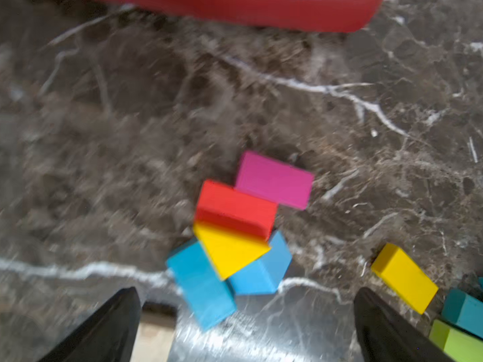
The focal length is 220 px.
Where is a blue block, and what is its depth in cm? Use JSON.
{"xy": [207, 293], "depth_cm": 16.6}
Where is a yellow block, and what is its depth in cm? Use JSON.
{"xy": [394, 267], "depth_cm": 19.9}
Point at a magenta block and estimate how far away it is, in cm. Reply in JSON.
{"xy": [268, 178], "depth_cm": 17.5}
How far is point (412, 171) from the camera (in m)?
0.218
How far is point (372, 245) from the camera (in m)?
0.210
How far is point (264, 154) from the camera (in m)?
0.189
